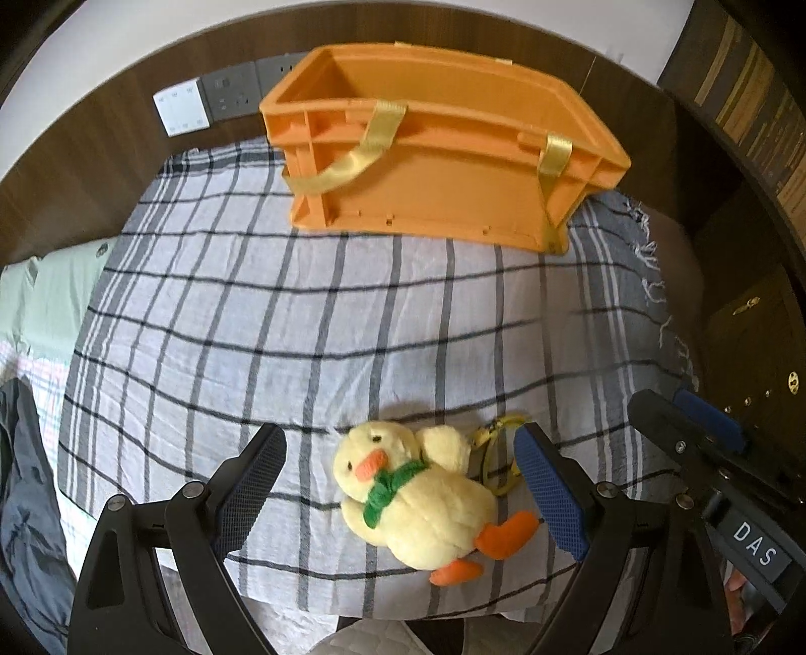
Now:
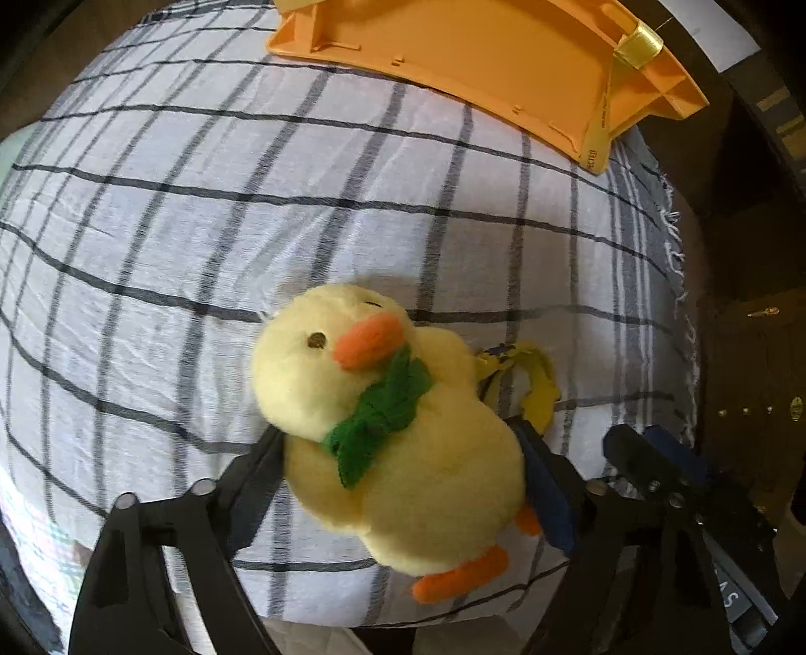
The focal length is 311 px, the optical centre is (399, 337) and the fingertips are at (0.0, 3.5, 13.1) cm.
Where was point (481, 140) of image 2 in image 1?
[462, 269]
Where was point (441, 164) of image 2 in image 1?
[437, 303]
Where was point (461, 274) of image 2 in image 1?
[460, 381]
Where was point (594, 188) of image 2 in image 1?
[562, 267]
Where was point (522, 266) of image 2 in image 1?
[503, 362]
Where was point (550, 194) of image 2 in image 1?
[521, 295]
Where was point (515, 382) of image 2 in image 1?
[509, 441]
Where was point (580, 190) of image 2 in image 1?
[548, 277]
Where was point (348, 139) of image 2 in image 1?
[372, 300]
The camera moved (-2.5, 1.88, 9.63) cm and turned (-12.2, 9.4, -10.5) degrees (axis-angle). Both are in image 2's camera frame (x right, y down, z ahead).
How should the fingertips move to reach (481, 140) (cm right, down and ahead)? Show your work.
Same point in image 1: (462, 269)
Lens distortion: too large to triangulate
Depth ≈ 17.4 cm
Right of the camera ≈ 5.6 cm
Down from the camera ≈ -13.4 cm
From the fingertips = (right, down, depth) - fingertips = (5.6, -13.4, 17.4) - (0.0, 3.5, 13.1) = (5.6, -16.9, 4.3) cm
Between the fingers? no
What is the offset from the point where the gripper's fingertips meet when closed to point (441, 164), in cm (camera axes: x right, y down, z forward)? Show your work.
Same point in image 1: (437, 303)
Lens distortion: too large to triangulate
Depth ≈ 16.0 cm
Right of the camera ≈ 2.5 cm
Down from the camera ≈ -10.1 cm
From the fingertips = (right, down, depth) - fingertips = (2.5, -10.1, 16.0) - (0.0, 3.5, 13.1) = (2.5, -13.6, 2.9) cm
Between the fingers? no
